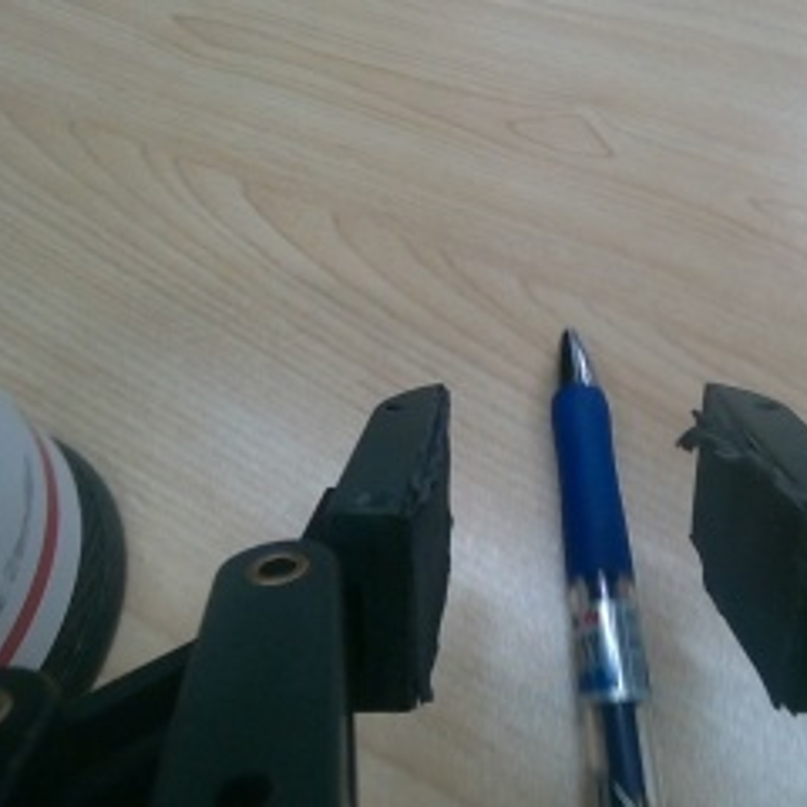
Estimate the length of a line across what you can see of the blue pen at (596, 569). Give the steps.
Physical size: about 1.1 cm
Opposite edges: (568, 573), (631, 565)
Size in pixels = sqrt((631 - 568)^2 + (573 - 565)^2) = 64 px
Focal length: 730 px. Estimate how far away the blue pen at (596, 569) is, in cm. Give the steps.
Depth = focal length * physical size / size in pixels = 730 * 1.1 / 64 = 12.5 cm
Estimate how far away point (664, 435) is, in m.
0.15
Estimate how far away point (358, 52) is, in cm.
22.4
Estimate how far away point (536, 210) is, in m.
0.18
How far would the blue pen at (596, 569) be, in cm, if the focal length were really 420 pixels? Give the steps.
Depth = focal length * physical size / size in pixels = 420 * 1.1 / 64 = 7.2 cm
